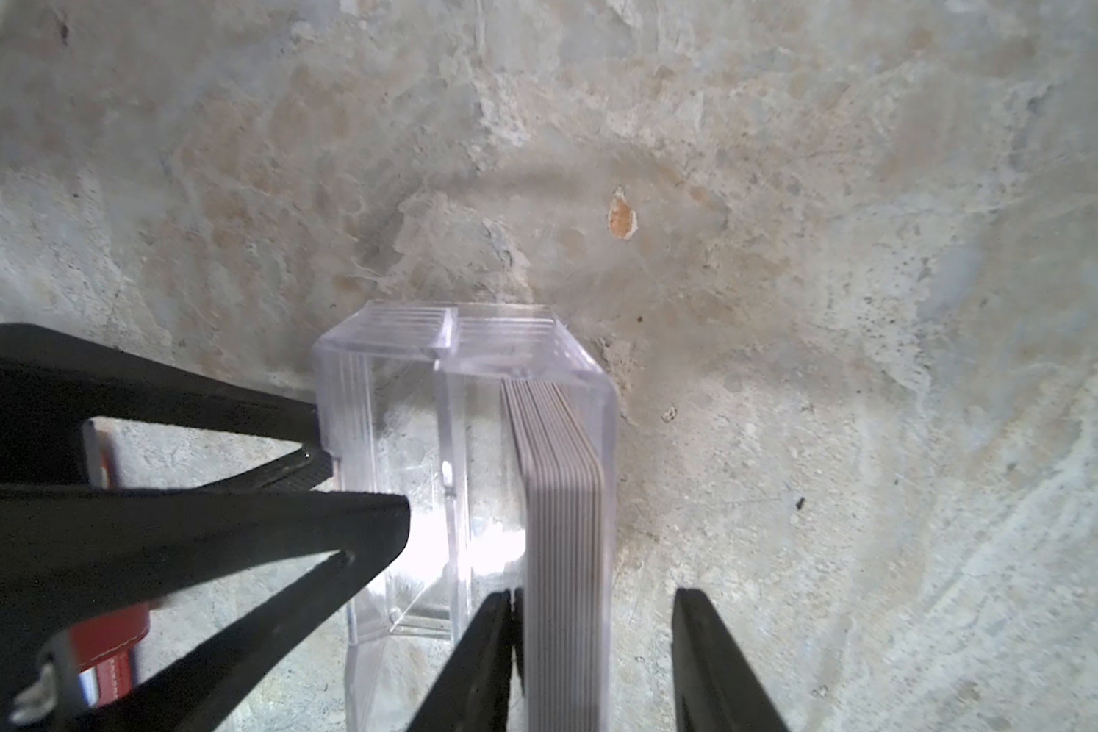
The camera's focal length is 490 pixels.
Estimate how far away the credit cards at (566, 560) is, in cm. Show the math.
Real size: about 1.4 cm
Opposite edges: (524, 564), (608, 557)
Size in pixels = sqrt((608 - 524)^2 + (564 - 557)^2) = 84 px
Depth = focal length * real size / size in pixels = 490 * 1.4 / 84 = 8.2 cm
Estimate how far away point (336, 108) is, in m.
0.144
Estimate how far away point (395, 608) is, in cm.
16.9
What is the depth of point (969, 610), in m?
0.145
